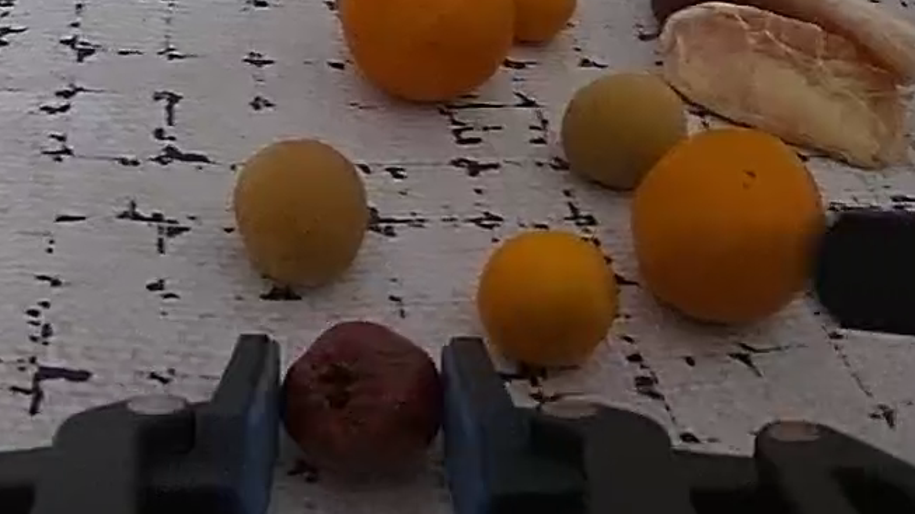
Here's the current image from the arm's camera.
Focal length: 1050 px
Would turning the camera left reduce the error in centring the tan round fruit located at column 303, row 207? Yes.
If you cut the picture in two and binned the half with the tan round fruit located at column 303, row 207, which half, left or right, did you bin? Left.
